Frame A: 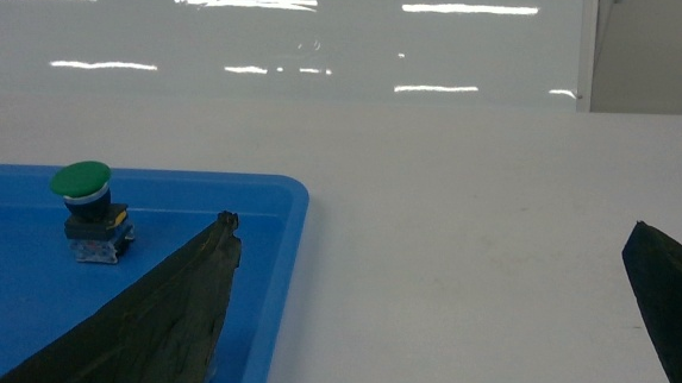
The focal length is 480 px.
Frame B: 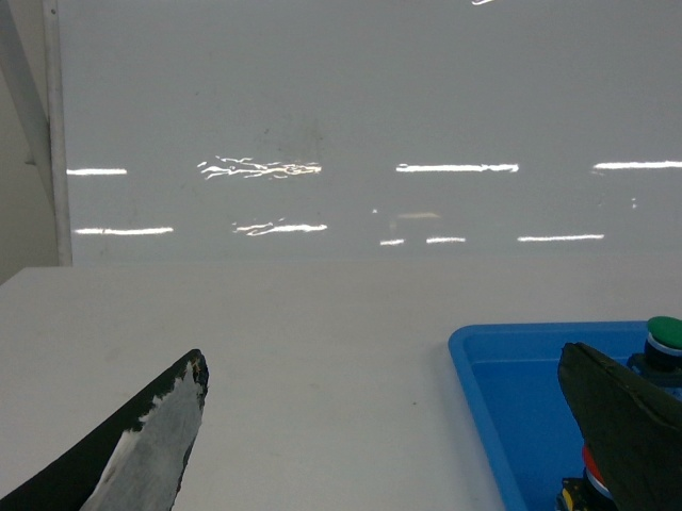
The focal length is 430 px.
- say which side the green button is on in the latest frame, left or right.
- Right.
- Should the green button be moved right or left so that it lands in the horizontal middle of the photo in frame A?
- Right.
